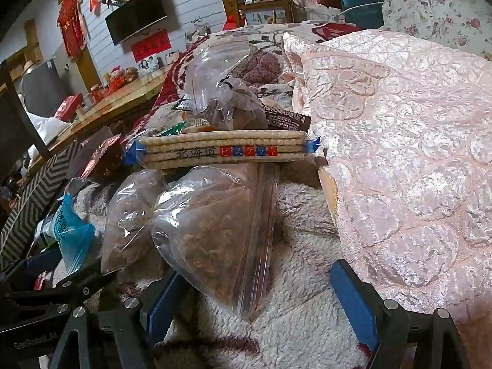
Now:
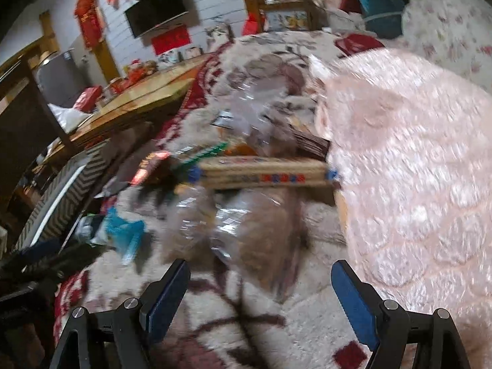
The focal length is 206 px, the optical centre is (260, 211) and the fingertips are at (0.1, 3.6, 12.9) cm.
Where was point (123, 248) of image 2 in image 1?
[68, 255]
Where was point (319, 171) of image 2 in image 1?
[294, 141]
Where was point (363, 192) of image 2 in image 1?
[357, 164]
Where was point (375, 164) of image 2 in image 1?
[367, 133]
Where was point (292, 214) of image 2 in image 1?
[261, 197]
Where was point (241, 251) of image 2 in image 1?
[187, 248]
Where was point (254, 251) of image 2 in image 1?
[205, 247]
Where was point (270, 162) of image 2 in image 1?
[230, 133]
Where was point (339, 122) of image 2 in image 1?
[318, 91]
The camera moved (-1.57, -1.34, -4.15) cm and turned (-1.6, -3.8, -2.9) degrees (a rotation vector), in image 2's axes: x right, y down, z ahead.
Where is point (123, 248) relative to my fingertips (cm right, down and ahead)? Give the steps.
Match in image 1: (68, 255)
Lens distortion: too large to triangulate
Estimated depth: about 15.6 cm
Right of the camera: about -12.6 cm
Down from the camera: about 3.4 cm
Offset = (right, down, depth) - fingertips = (-12.6, 3.4, 15.6) - (0.1, 3.6, 12.9) = (-12.7, -0.2, 2.7) cm
Between the fingers? no
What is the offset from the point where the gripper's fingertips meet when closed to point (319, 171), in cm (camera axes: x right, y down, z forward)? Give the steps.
Match in image 1: (294, 141)
Lens distortion: small
Corrected for the turn = (294, 141) rotated by (1.6, 3.8, 2.9) degrees = (312, 136)
Shift in y = 136 - 171 = -35 px
Pixels from centre = 136 - 211 = -75 px
Depth = (focal length * move down - pixels from centre * move ahead) / shift = (206 * (-1.34) - (-75) * (-4.15)) / (-35) = (-276.04 - 311.25) / (-35) = -587.29 / (-35) = 16.8 cm
Right of the camera: about 5.0 cm
Down from the camera: about -3.4 cm
Offset = (right, down, depth) - fingertips = (5.0, -3.4, 16.8) - (0.1, 3.6, 12.9) = (4.9, -7.0, 3.9) cm
Between the fingers? no
